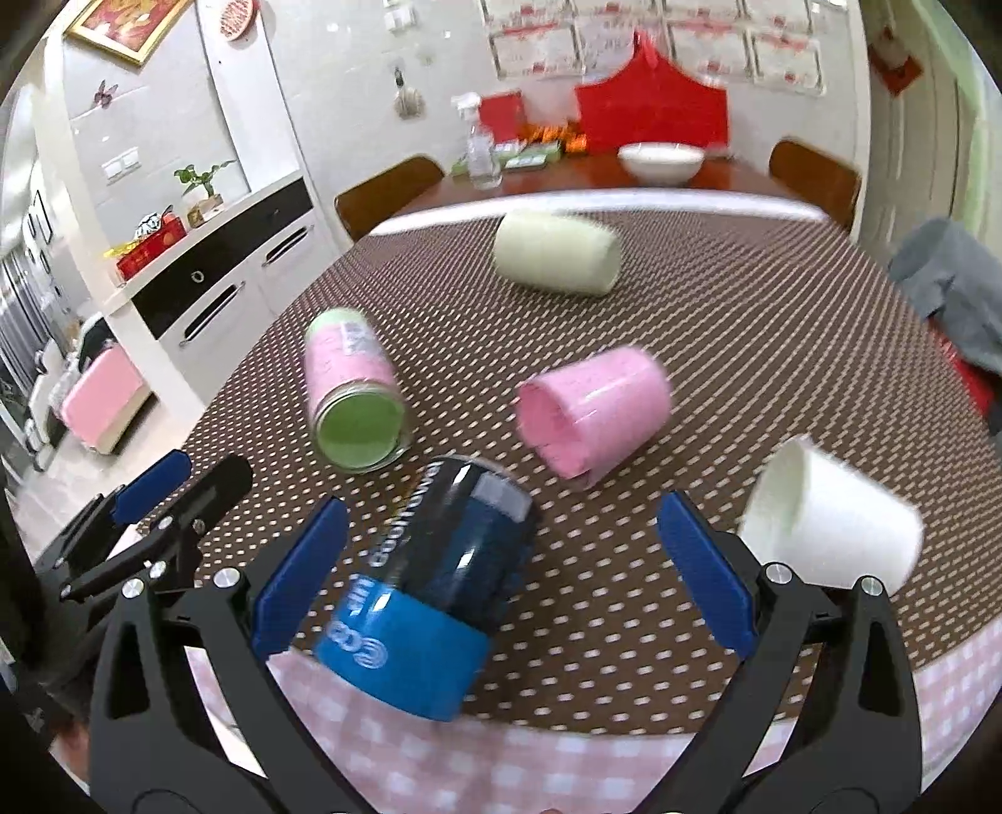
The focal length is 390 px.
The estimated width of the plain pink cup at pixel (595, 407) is 2.3 inches.
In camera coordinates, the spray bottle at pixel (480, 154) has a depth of 28.2 inches.
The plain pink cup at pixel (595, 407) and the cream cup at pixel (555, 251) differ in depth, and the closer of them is the plain pink cup.
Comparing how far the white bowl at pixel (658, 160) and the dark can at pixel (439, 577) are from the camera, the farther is the white bowl.
